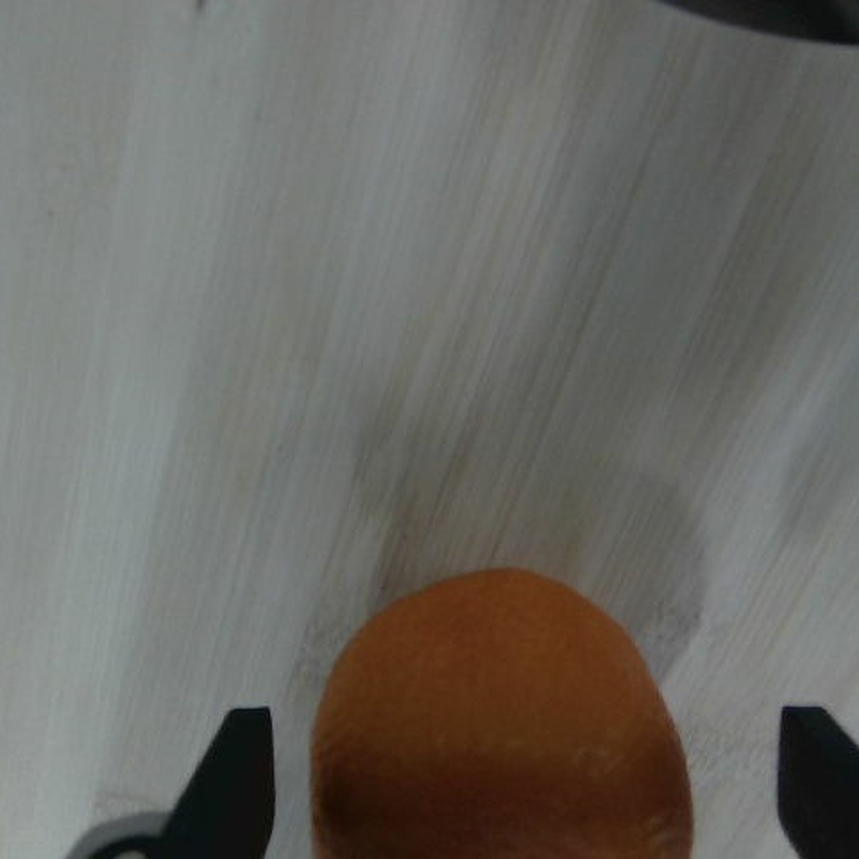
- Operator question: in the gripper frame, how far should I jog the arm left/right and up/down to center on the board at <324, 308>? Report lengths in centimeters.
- The sideways and vertical offset from the gripper's axis to the board at <324, 308> is 3.8 cm to the left and 8.1 cm up.
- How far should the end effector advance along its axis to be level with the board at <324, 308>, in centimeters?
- About 1.2 cm.
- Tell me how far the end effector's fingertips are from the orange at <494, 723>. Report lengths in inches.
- The fingertips are 1.1 in from the orange at <494, 723>.
